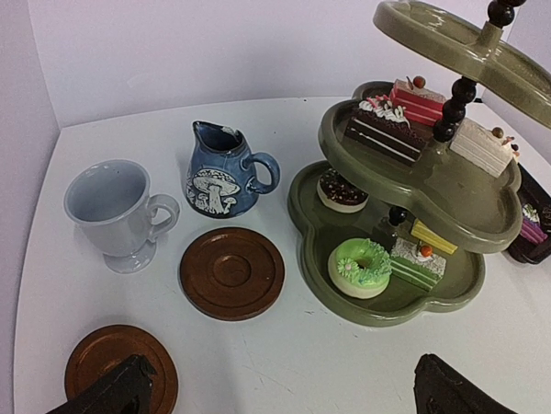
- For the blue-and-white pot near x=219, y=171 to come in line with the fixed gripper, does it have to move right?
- yes
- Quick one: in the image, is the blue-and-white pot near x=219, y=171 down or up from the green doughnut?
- up
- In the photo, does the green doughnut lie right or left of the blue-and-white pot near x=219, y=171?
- right
